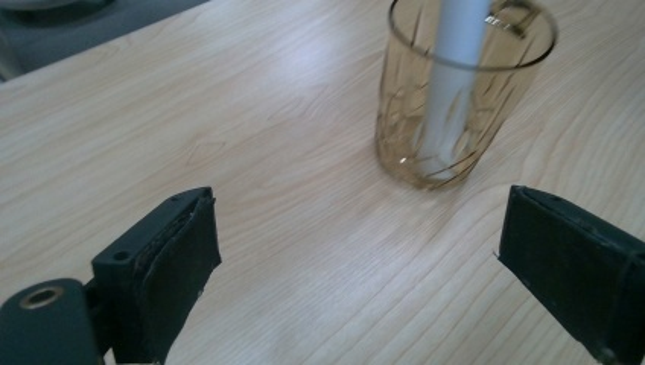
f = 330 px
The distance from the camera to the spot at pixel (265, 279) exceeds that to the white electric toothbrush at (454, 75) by 0.045 m.
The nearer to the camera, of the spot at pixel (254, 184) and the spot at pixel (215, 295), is the spot at pixel (215, 295).
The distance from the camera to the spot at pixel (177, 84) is 0.284 m.
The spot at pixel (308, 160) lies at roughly 0.237 m from the camera.
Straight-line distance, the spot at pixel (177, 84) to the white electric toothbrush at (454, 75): 0.233 m.
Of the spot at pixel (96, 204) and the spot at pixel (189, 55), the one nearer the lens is the spot at pixel (96, 204).
